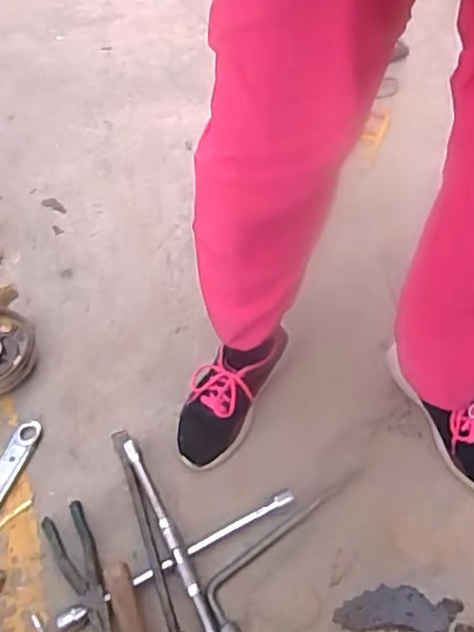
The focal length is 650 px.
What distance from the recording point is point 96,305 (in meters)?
1.109

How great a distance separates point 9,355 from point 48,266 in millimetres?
191

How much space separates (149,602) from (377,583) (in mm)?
301

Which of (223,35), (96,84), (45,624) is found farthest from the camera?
(96,84)

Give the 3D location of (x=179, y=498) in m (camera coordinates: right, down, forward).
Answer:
(-0.079, 0.253, 0.939)

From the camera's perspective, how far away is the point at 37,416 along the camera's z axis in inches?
39.78

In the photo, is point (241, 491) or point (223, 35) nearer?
point (223, 35)

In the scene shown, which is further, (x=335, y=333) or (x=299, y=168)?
(x=335, y=333)

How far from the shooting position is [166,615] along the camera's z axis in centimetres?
85.4

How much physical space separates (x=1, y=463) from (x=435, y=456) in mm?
634

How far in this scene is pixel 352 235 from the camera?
109.3 cm

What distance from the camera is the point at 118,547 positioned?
3.004 ft

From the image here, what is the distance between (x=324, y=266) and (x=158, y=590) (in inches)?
21.27

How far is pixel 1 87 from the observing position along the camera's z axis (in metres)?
1.401

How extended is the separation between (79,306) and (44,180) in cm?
29.2

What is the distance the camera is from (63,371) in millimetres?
1047

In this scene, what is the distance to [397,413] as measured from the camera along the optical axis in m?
0.996

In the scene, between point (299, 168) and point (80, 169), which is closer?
point (299, 168)

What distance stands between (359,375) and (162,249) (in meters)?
0.404

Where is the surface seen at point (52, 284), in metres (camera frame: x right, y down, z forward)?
(-0.315, -0.058, 1.129)

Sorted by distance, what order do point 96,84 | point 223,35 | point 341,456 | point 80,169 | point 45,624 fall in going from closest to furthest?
point 223,35, point 45,624, point 341,456, point 80,169, point 96,84

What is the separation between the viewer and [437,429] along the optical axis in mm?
957

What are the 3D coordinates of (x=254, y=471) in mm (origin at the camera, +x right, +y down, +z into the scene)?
(27, 223, 961)
